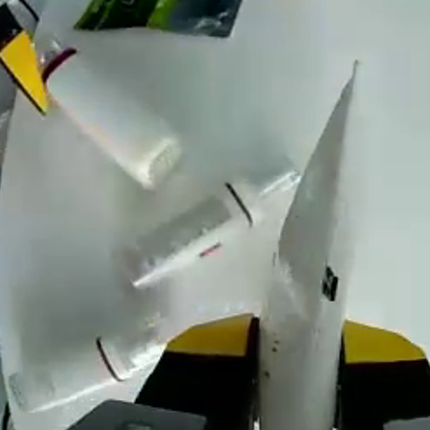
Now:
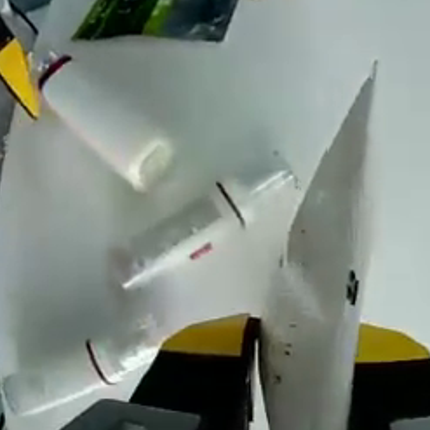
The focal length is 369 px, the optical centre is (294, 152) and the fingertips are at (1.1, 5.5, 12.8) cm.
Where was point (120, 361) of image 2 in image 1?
[131, 358]
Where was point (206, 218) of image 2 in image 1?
[216, 218]
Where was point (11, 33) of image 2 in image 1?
[18, 26]
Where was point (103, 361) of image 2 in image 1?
[113, 357]
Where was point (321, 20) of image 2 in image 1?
[325, 17]
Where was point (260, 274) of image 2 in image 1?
[264, 274]
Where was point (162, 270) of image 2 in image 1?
[172, 270]
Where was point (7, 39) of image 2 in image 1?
[14, 31]
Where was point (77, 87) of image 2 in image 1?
[81, 80]
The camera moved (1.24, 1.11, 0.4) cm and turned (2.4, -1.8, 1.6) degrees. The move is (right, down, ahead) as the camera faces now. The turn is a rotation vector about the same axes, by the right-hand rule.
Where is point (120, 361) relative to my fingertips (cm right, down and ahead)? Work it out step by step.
Match in image 1: (131, 358)
Lens distortion: too large to triangulate
Estimated depth ≈ 16.0 cm
Right of the camera ≈ -9.4 cm
Down from the camera ≈ 11.4 cm
From the fingertips = (right, down, depth) - fingertips = (-9.4, 11.4, 16.0) - (1.1, 5.5, 12.8) = (-10.5, 5.9, 3.2) cm
Between the fingers? no
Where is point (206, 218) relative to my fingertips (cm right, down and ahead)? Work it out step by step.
Match in image 1: (216, 218)
Lens distortion: small
Corrected for the turn = (216, 218) rotated by (-2.4, 1.8, -1.6) degrees = (230, 236)
Parallax in x = 230 - 206 = 24 px
Pixels from centre = 230 - 294 = -64 px
Depth = (focal length * move right - pixels from centre * move ahead) / parallax = (369 * 1.24 - (-64) * 0.4) / 24 = (457.56 - (-25.6)) / 24 = 483.16 / 24 = 20.1 cm
Right of the camera ≈ -5.0 cm
Down from the camera ≈ 3.8 cm
From the fingertips = (right, down, depth) - fingertips = (-5.0, 3.8, 20.1) - (1.1, 5.5, 12.8) = (-6.1, -1.7, 7.3) cm
Between the fingers? no
